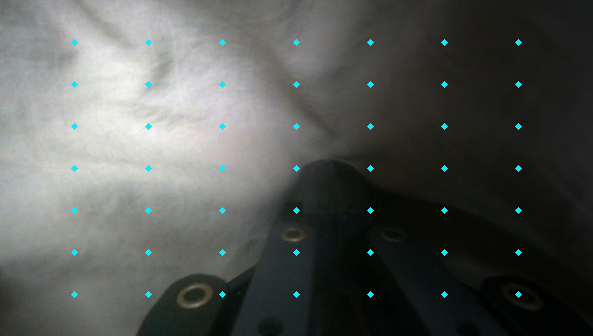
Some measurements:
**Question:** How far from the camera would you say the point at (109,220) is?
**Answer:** ~0.109m.

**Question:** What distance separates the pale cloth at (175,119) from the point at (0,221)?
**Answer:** ~0.066m.

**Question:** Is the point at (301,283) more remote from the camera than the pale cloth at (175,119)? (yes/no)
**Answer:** No.

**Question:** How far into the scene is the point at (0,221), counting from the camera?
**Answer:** ~0.099m.

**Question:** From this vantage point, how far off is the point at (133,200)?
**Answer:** ~0.110m.

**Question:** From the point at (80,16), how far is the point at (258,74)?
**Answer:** ~0.063m.

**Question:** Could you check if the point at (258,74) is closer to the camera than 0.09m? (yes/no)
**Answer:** No.

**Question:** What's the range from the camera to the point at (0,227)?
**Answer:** ~0.099m.

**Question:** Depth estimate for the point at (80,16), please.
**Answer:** ~0.103m.

